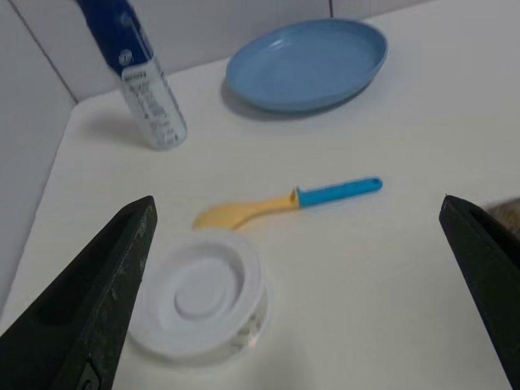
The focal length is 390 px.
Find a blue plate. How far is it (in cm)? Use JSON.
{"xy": [306, 66], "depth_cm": 49.0}
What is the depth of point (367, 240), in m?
0.30
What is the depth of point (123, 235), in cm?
10.0
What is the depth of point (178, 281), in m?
0.30
